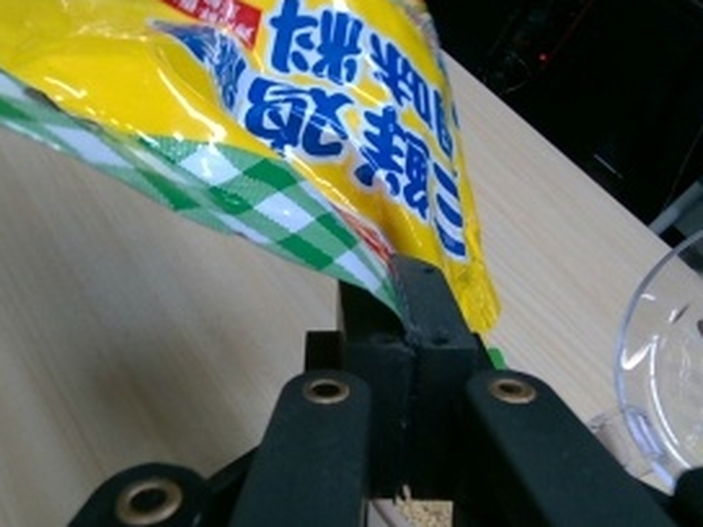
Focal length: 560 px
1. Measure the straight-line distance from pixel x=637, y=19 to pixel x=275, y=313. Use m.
They're about 1.798 metres apart.
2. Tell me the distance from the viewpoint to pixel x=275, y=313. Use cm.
Roughly 27.2 centimetres.
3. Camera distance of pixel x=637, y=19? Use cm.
I'd estimate 166.0 centimetres.
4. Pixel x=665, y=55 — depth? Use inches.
Pixel x=665, y=55 sits about 62.6 inches away.
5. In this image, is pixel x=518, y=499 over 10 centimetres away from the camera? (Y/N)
N
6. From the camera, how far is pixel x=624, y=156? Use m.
Estimated at 1.987 metres.
